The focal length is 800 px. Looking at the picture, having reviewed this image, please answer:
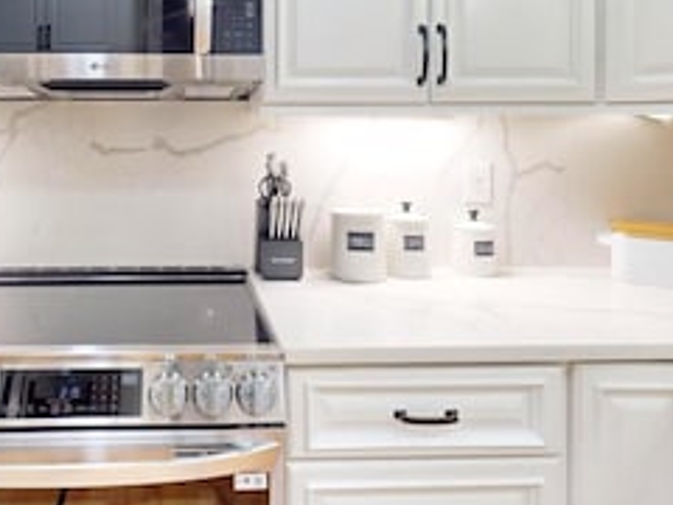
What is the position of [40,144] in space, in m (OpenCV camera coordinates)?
(-0.80, -0.29, 2.04)

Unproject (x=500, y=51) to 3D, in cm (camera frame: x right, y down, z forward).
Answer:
(37, -48, 194)

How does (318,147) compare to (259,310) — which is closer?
(259,310)

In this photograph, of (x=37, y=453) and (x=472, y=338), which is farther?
(x=472, y=338)

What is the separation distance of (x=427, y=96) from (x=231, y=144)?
554 mm

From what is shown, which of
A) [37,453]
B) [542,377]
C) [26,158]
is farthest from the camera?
[26,158]

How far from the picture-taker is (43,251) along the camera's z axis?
6.80ft

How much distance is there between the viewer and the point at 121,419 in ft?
4.69

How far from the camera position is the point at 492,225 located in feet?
7.48

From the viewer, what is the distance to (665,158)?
7.99 ft

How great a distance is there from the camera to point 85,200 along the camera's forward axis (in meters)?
2.09

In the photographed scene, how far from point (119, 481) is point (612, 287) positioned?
4.46 feet

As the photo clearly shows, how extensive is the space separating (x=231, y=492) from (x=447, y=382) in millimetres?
446

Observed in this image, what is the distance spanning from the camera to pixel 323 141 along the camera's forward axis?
221cm

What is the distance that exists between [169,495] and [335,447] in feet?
1.03

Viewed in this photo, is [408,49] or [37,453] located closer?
[37,453]

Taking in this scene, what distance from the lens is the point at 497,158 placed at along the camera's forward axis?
234 centimetres

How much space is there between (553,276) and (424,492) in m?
0.92

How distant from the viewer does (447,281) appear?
2.18 metres

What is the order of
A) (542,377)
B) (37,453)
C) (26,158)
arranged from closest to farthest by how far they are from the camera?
(37,453), (542,377), (26,158)

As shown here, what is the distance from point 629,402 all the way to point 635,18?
2.84 ft

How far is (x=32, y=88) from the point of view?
1.78 metres

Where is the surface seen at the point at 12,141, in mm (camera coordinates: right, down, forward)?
(-872, -296, 2019)
